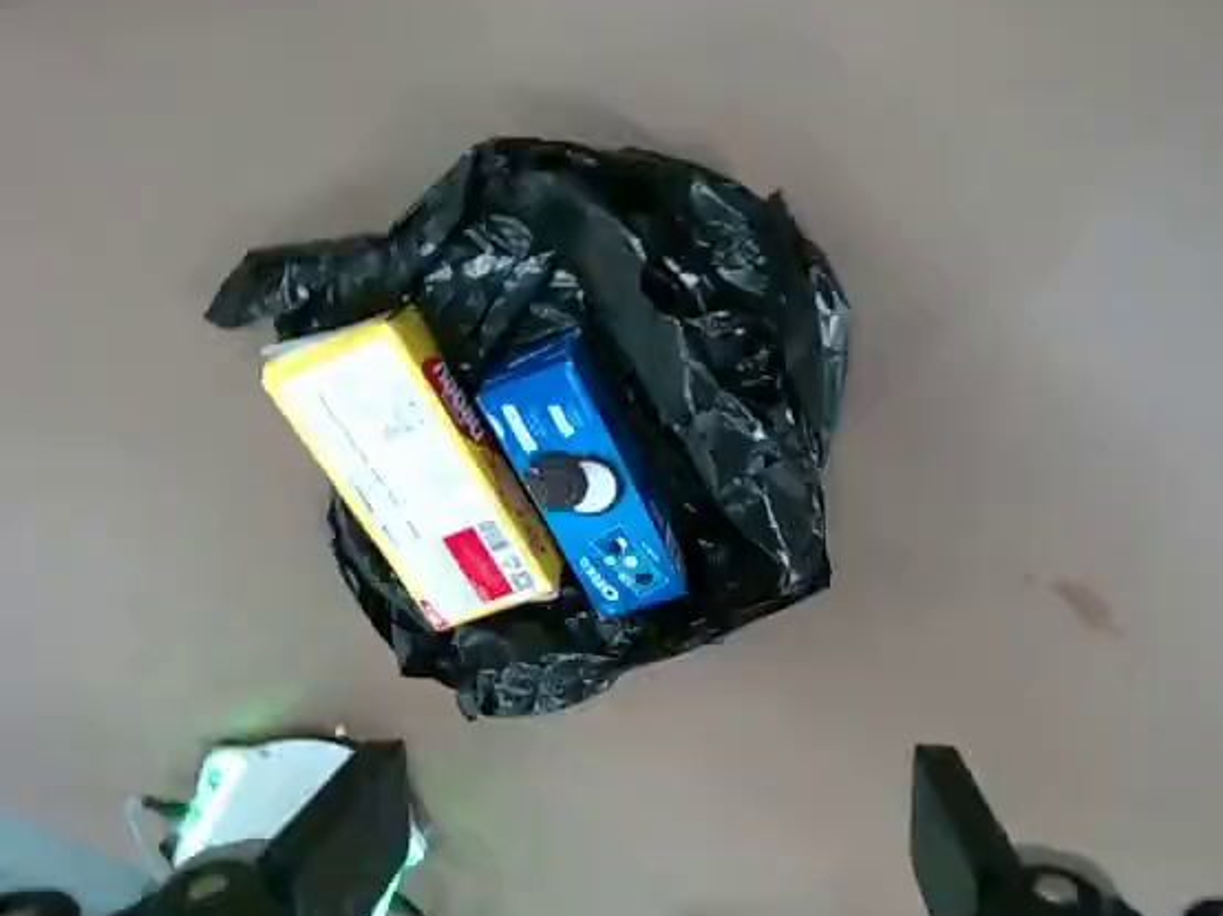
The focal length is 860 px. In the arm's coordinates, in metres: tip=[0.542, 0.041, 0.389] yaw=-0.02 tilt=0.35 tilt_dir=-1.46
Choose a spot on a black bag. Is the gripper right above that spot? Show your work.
Black bag: at (707, 314)
Going straight down, the gripper lands at: (673, 304)
Gap right in the picture ≈ 0.017 m
Gap up in the picture ≈ -0.007 m
Picture right, in the arm's axes = (cos(yaw), sin(yaw)) = (cos(-0.02), sin(-0.02)) = (1.000, -0.020)
Picture up, in the arm's axes = (-sin(yaw), cos(yaw)) = (0.020, 1.000)
Move = gap right × picture right + gap up × picture up = 0.017 × (1.000, -0.020) + (-0.007) × (0.020, 1.000) = (0.017, -0.007) m
Goal = tip + move = (0.542, 0.041) + (0.017, -0.007) = (0.559, 0.034) m
Distance to move = √(0.017² + (-0.007)²) = 0.018 m
Lined up (within 0.02 m)? 0.018 < 0.02, so yes
